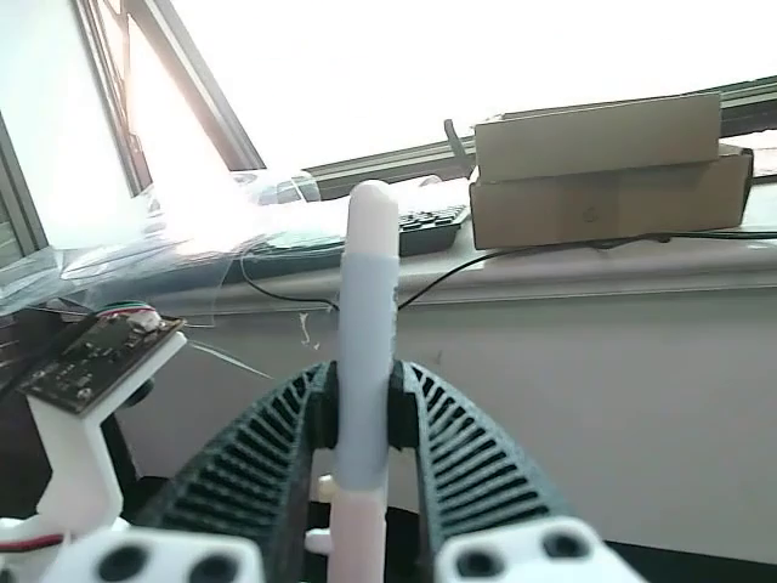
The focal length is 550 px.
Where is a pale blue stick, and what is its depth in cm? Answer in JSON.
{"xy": [366, 329], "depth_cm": 13.2}
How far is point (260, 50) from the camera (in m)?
0.860
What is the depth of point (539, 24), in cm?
70.0
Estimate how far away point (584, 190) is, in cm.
38.3
